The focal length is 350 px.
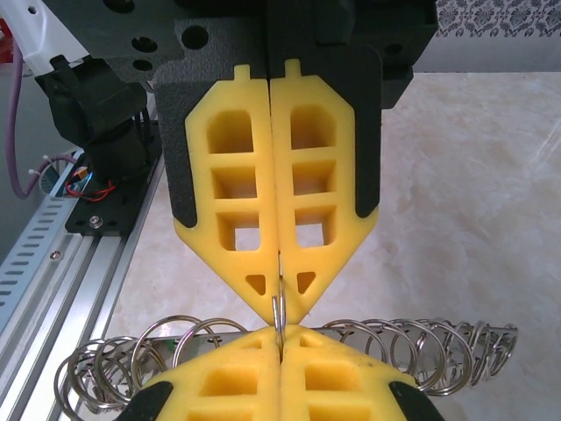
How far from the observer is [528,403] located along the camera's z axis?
258mm

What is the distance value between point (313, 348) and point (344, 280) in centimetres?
25.9

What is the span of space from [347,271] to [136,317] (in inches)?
7.85

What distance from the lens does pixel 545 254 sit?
34.3 centimetres

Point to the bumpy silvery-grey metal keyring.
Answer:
(394, 351)

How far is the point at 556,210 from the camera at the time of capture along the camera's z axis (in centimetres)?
38.1

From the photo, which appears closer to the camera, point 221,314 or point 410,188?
point 221,314

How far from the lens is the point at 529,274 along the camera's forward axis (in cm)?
32.8

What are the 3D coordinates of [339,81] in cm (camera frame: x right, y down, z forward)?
(1.4, -3.1, 8.1)

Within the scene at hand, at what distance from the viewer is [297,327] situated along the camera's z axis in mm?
88

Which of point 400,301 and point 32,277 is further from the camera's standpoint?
point 32,277

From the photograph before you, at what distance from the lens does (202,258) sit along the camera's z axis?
0.088 meters

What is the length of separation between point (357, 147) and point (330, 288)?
0.838ft

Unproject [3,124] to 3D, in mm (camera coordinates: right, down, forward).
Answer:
(-380, -123, 468)

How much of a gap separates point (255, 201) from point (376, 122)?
3.5 centimetres

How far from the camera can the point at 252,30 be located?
0.079 m

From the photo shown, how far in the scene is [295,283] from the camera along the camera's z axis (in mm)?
91
